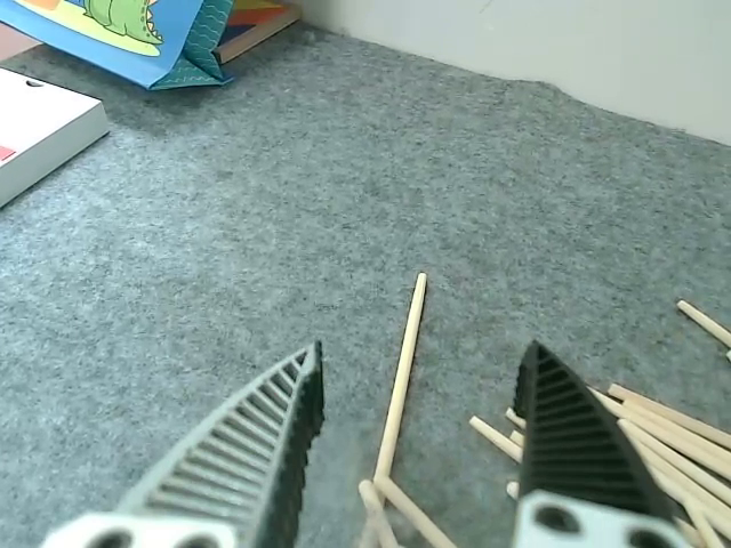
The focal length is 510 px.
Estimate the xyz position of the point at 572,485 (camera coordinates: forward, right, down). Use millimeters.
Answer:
(81, 33, 33)

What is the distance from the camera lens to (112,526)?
7.3cm

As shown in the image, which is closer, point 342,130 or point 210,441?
point 210,441

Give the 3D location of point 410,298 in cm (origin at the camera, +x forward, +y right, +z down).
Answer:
(26.3, 2.4, 1.3)

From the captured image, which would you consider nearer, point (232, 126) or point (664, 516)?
point (664, 516)

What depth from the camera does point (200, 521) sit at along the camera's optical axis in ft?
0.25

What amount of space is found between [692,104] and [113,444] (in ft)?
1.40

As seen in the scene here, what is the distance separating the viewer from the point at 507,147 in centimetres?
36.1

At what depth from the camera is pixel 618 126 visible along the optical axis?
0.39 m

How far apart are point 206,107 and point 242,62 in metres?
0.07

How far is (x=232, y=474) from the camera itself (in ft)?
0.29

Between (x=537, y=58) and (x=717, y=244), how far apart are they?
197mm

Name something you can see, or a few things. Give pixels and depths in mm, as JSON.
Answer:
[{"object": "single chopstick", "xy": [402, 370], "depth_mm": 228}, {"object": "coloured picture book", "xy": [150, 34], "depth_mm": 342}, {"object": "white book", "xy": [34, 130], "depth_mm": 297}]

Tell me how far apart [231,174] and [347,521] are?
0.707ft

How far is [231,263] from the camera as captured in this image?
27.2 centimetres

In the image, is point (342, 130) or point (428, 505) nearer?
point (428, 505)

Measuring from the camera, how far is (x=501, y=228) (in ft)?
1.00

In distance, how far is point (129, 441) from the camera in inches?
8.05
